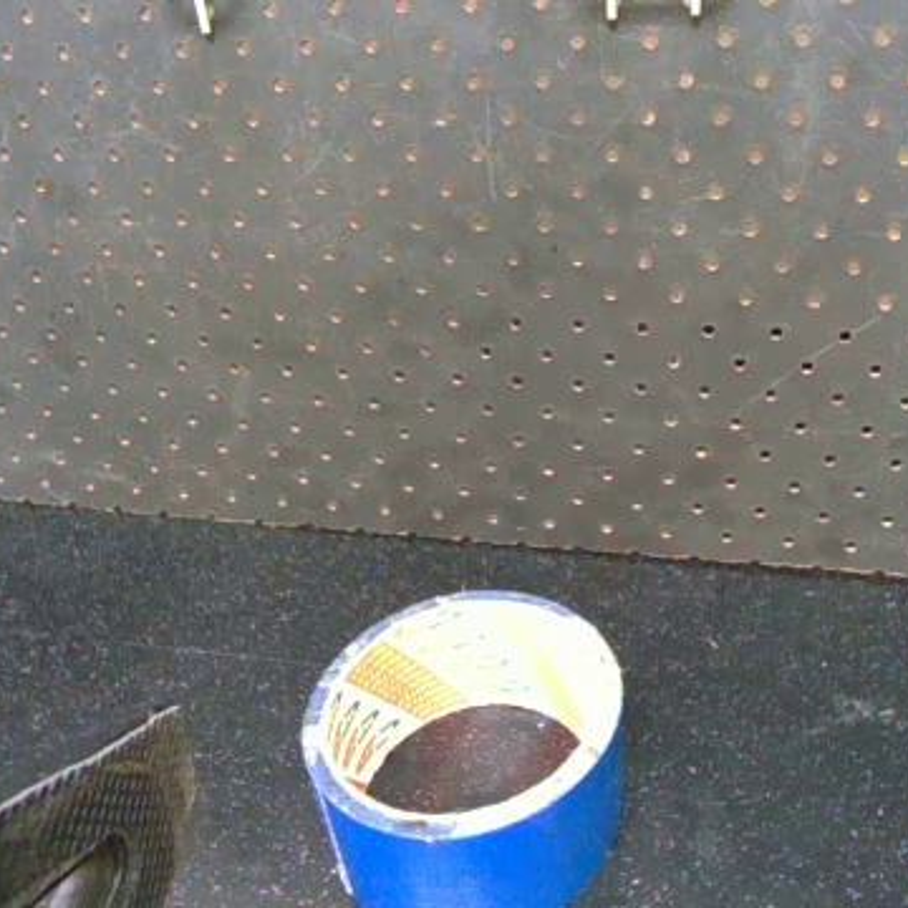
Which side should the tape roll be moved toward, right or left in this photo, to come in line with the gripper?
right

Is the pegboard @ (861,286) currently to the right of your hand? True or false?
True

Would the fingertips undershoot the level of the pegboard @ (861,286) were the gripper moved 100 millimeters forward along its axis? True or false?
True

